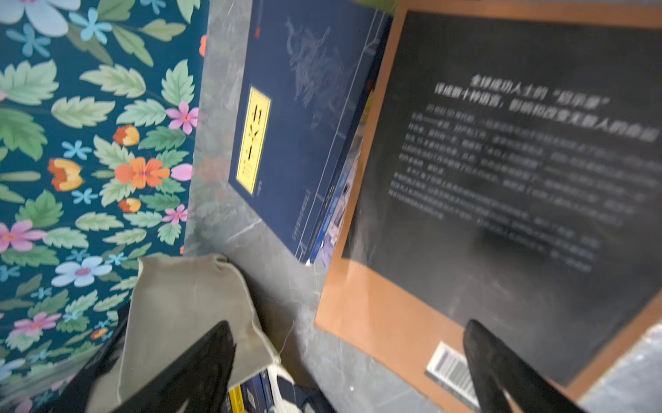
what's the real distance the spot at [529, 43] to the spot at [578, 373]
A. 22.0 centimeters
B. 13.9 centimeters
B

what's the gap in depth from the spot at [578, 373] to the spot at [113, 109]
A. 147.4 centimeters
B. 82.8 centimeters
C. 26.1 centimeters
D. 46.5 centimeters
C

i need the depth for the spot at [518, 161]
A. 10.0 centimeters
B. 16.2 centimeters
A

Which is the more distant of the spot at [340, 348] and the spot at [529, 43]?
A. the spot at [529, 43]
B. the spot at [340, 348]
B

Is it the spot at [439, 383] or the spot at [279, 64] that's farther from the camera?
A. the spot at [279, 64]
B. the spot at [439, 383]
A

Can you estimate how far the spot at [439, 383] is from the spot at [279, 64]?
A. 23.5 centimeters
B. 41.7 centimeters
A

